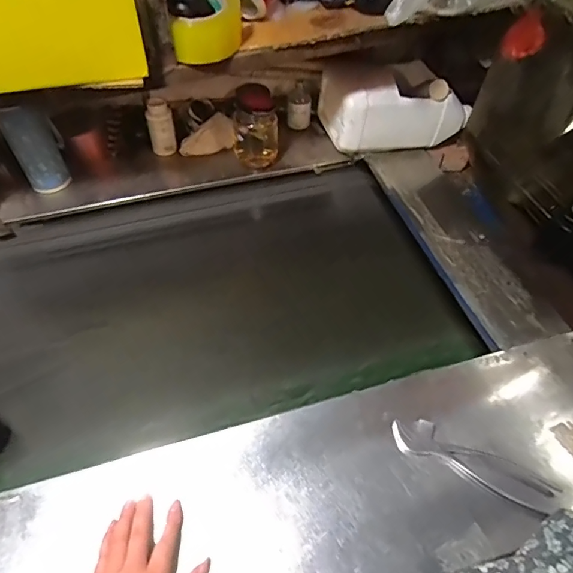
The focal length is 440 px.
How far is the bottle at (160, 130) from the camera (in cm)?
89.1
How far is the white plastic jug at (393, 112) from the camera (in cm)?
91.9
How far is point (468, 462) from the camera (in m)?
0.538
